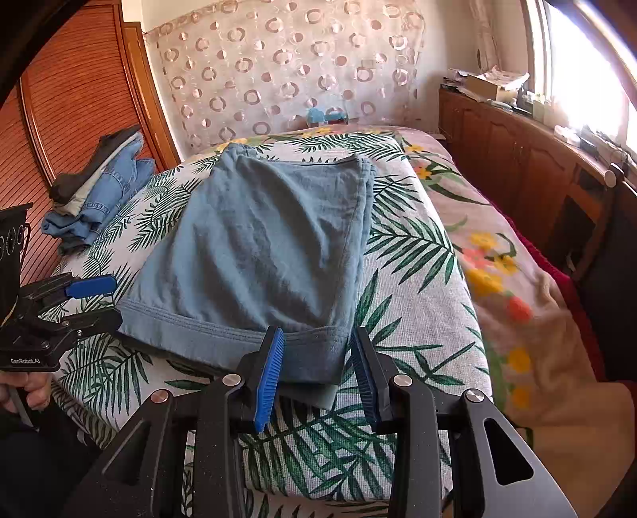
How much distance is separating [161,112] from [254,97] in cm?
90.7

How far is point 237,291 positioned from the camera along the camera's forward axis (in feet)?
0.522

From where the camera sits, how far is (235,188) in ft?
0.804

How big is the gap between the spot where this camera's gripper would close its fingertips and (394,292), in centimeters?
5.9

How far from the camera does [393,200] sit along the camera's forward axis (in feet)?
0.696

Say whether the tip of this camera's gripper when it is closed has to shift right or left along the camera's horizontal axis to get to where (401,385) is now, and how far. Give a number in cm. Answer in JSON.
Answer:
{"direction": "right", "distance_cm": 2.7}

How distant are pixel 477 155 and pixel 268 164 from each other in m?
1.682

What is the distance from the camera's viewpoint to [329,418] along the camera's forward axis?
0.366 feet

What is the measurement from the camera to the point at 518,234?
1.795 ft

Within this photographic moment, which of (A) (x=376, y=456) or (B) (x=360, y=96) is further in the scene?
(B) (x=360, y=96)

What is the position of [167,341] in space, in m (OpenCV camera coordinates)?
(-0.097, 0.041, 0.145)

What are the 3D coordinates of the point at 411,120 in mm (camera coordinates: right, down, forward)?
(834, -1368, 1777)

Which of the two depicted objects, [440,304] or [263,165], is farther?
[263,165]

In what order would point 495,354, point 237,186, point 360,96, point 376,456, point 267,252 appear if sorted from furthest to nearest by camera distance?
point 360,96 → point 495,354 → point 237,186 → point 267,252 → point 376,456

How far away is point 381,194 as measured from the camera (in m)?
0.221

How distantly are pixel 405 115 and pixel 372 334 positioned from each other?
228.2cm

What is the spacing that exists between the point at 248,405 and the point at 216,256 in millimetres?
137

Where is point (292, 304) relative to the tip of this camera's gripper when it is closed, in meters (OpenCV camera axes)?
(-0.014, -0.022, 0.017)

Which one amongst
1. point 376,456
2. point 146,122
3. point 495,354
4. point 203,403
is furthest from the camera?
point 146,122

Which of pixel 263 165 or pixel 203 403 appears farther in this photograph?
pixel 263 165

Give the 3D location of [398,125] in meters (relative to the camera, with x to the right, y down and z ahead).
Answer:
(0.716, -1.318, 1.828)

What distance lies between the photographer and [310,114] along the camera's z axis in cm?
181.1

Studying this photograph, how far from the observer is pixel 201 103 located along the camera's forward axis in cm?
171.7

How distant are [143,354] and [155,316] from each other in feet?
0.116

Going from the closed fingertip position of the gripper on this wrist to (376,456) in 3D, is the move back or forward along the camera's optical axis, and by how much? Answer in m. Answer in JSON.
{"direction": "back", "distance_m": 0.034}

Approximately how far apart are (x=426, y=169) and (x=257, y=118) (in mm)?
1719

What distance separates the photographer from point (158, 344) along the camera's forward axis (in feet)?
0.473
